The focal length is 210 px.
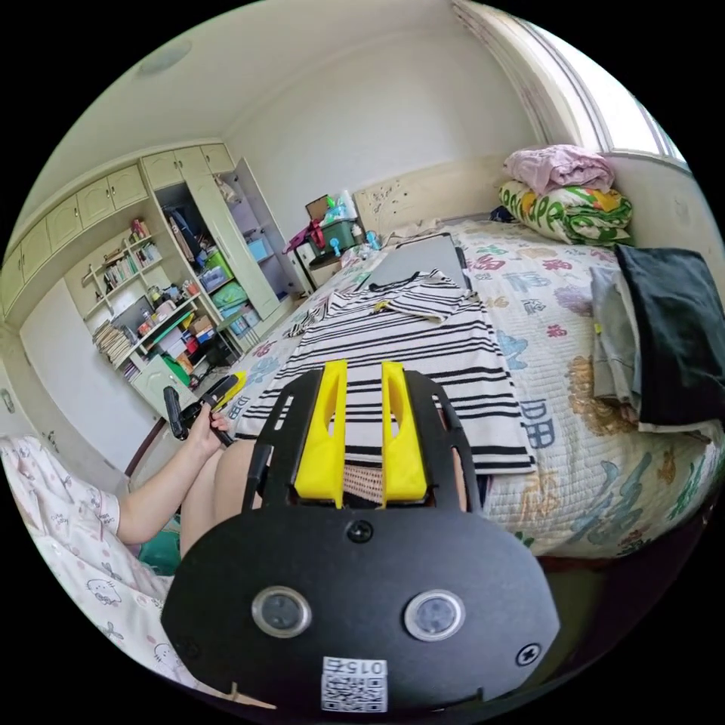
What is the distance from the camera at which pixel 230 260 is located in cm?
278.9

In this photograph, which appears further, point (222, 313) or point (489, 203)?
point (222, 313)

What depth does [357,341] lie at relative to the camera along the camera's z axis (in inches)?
29.30

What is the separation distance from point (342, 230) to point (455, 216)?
1532 mm

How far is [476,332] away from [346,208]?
3015mm

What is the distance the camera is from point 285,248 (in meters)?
2.870

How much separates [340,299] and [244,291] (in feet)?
9.247

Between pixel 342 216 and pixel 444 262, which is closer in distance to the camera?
pixel 444 262

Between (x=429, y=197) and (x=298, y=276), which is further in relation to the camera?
(x=298, y=276)

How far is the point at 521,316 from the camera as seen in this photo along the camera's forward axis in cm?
55.8

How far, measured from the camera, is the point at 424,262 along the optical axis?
122.9 cm

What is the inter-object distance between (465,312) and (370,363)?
368 mm

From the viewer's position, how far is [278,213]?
2978mm

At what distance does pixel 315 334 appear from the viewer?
948mm

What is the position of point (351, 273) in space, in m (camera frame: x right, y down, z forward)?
(-0.067, -0.812, 1.736)

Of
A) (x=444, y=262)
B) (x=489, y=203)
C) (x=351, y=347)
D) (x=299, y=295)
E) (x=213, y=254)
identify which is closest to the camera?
(x=351, y=347)

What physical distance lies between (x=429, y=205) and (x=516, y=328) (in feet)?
8.710

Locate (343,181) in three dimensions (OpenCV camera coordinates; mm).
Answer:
(-224, -2725, 2404)

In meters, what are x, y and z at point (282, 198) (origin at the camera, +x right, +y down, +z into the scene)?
(-1.292, -2.856, 2.774)

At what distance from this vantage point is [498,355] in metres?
0.480

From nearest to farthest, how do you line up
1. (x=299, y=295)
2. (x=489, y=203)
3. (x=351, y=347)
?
(x=351, y=347)
(x=489, y=203)
(x=299, y=295)

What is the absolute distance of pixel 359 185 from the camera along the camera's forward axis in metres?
2.392

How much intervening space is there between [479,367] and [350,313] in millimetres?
645
